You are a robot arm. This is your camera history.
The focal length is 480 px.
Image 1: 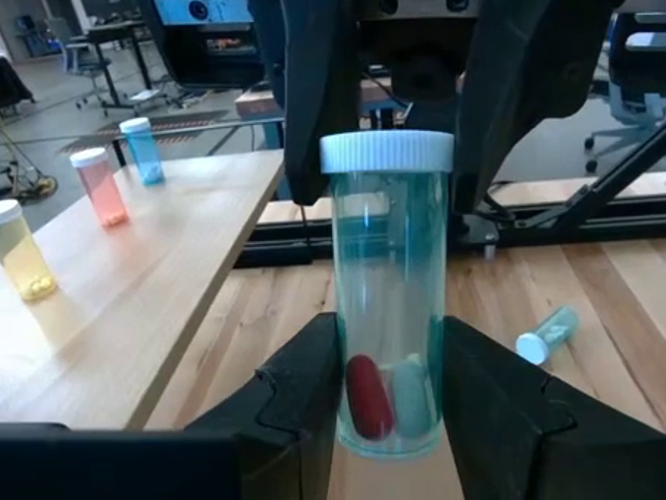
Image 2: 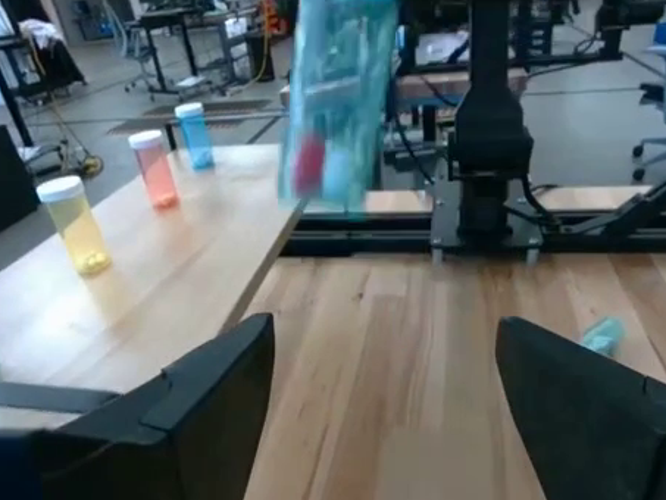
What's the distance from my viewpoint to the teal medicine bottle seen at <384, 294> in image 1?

approx. 9 cm

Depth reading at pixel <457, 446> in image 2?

approx. 33 cm

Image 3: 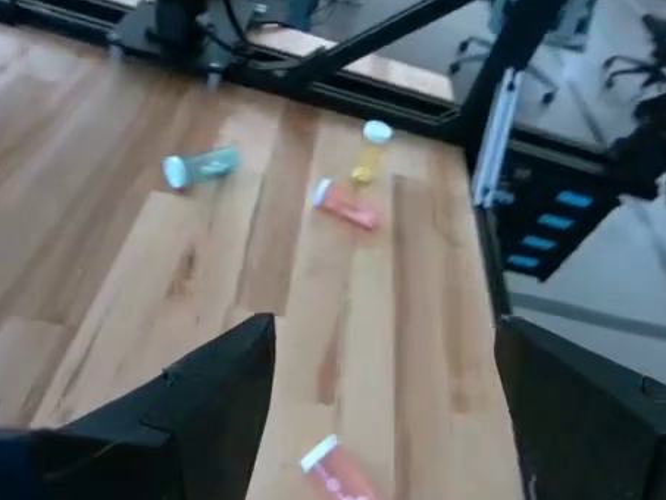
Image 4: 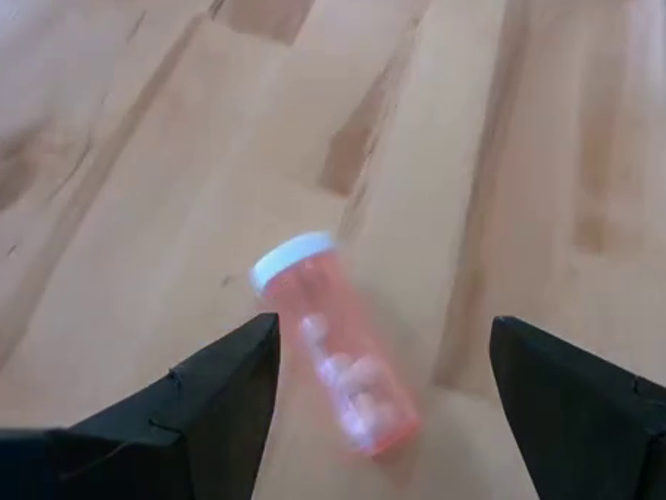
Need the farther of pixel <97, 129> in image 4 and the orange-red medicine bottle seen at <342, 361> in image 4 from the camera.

pixel <97, 129> in image 4

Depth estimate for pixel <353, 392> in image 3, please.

approx. 33 cm

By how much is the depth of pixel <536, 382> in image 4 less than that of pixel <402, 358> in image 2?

33 cm

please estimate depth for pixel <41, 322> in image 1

approx. 29 cm

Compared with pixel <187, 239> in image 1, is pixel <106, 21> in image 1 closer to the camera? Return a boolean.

false

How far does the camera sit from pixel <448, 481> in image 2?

approx. 31 cm

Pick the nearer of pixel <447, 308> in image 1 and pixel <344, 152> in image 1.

pixel <344, 152> in image 1

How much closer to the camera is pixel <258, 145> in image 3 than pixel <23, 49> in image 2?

343 cm

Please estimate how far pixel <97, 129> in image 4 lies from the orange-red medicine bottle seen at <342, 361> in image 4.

approx. 12 cm

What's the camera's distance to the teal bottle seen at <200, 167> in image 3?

approx. 42 cm

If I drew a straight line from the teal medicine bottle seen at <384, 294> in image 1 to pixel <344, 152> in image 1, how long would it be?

approx. 3 cm

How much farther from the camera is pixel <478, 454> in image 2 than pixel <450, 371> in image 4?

17 cm

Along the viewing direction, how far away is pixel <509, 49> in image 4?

approx. 23 cm

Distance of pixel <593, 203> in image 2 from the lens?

approx. 61 cm

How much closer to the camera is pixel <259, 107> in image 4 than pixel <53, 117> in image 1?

479 cm

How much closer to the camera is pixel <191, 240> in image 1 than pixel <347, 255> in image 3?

6 cm

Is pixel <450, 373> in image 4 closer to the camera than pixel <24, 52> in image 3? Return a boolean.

true

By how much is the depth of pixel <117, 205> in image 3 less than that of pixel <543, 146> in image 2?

242 cm

